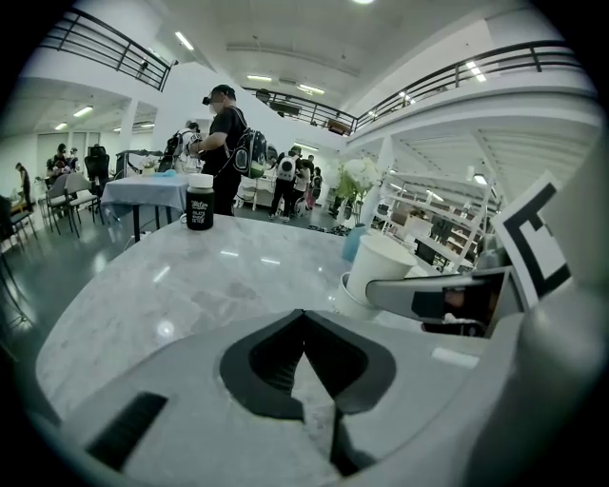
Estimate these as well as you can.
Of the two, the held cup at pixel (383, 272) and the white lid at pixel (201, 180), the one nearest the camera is the held cup.
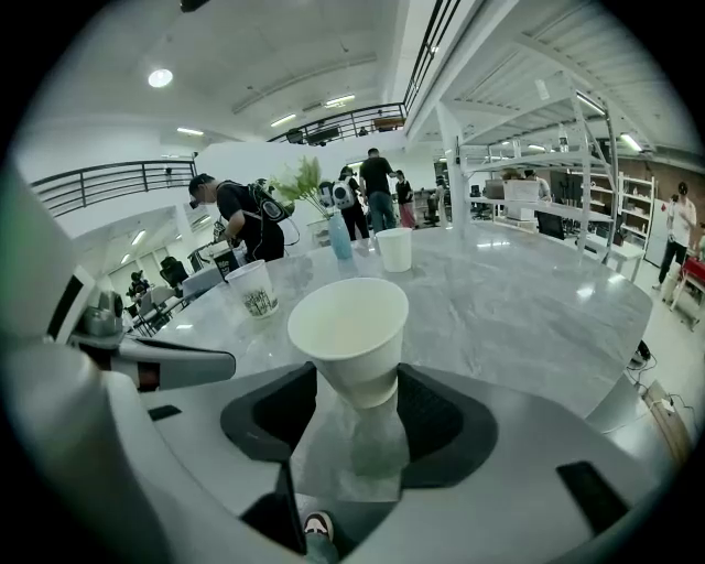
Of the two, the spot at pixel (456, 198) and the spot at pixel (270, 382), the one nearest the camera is the spot at pixel (270, 382).
